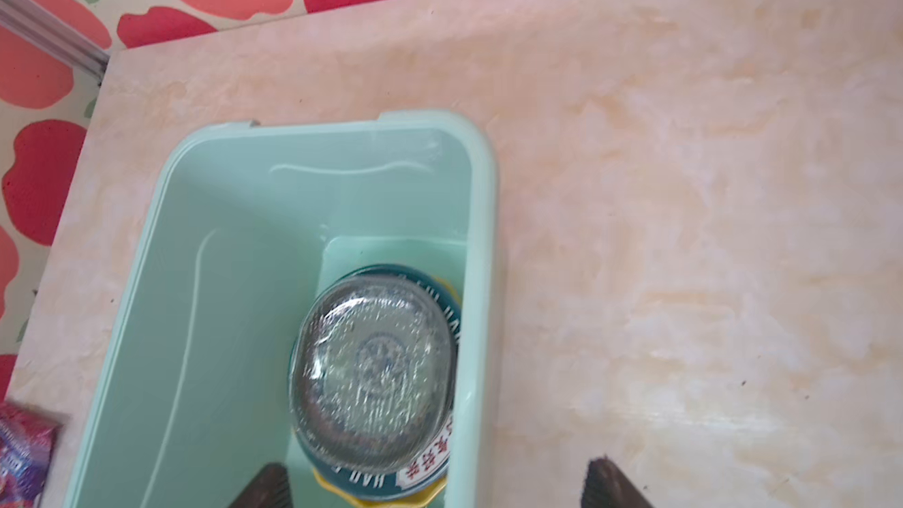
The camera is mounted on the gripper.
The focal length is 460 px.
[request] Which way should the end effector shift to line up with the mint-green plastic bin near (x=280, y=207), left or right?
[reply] Left.
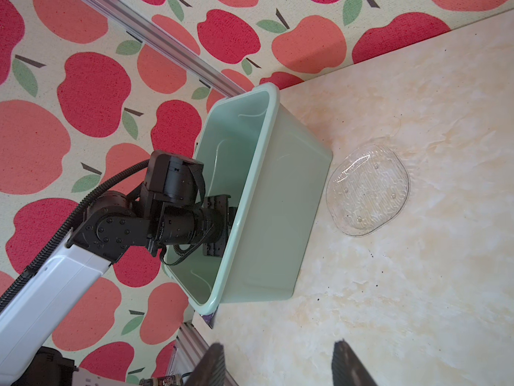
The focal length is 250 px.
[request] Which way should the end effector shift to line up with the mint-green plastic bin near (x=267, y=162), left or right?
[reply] Left.
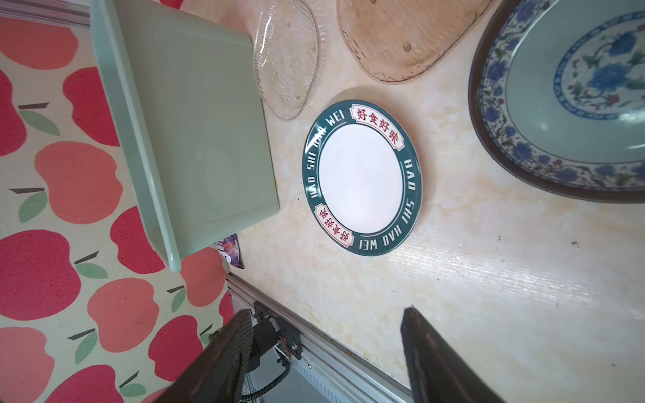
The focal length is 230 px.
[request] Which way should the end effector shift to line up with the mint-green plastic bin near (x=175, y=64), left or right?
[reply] Left.
